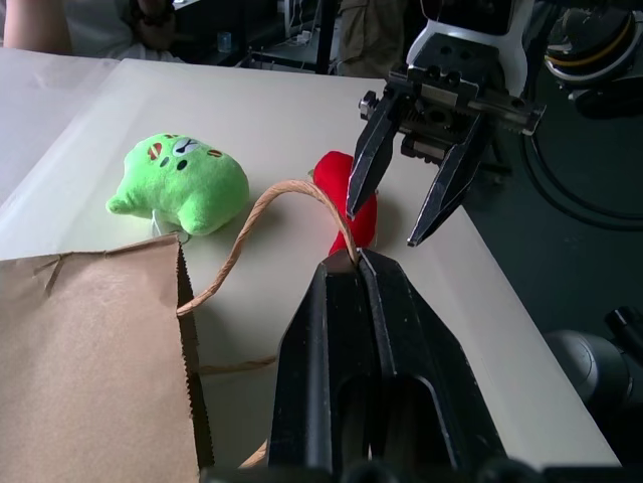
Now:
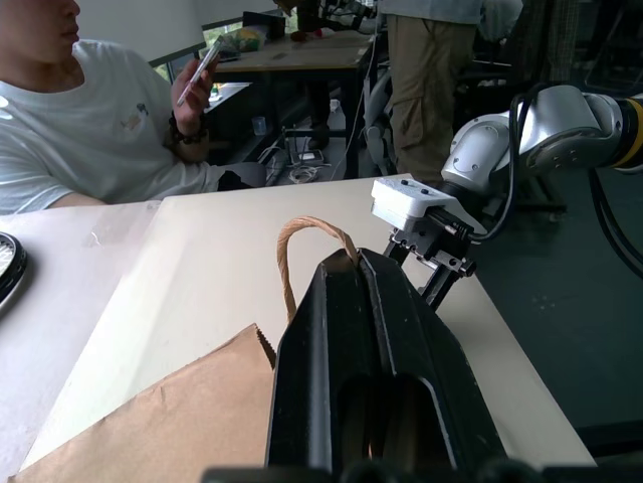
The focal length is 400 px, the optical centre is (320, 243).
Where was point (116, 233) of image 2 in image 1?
[65, 82]
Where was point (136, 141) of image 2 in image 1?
[90, 3]
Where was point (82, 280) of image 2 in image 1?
[26, 116]
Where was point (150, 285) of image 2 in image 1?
[104, 130]
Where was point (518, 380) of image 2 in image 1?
[463, 241]
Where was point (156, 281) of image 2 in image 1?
[111, 127]
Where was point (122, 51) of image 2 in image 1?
out of view
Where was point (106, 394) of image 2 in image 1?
[54, 211]
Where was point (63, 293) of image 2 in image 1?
[2, 124]
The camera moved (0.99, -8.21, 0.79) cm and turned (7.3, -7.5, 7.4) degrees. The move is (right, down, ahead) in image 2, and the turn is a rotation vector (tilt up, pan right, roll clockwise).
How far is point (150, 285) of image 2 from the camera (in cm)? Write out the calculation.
Match in image 1: (104, 130)
Lens distortion: small
Corrected for the turn = (104, 130) rotated by (-7.3, 7.5, -7.4) degrees = (163, 211)
Shift in y = 211 - 285 = -74 px
Pixels from centre = 211 - 243 = -32 px
Depth = (focal length * move down - pixels from centre * move ahead) / shift = (400 * (-8.21) - (-32) * 0.79) / (-74) = (-3284 - (-25.28)) / (-74) = -3258.72 / (-74) = 44.0 cm
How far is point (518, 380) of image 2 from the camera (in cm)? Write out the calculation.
Match in image 1: (463, 241)
Lens distortion: small
Corrected for the turn = (463, 241) rotated by (-7.3, 7.5, -7.4) degrees = (528, 270)
Shift in y = 270 - 380 = -110 px
Pixels from centre = 270 - 243 = 27 px
Depth = (focal length * move down - pixels from centre * move ahead) / shift = (400 * (-8.21) - 27 * 0.79) / (-110) = (-3284 - 21.33) / (-110) = -3305.33 / (-110) = 30.0 cm
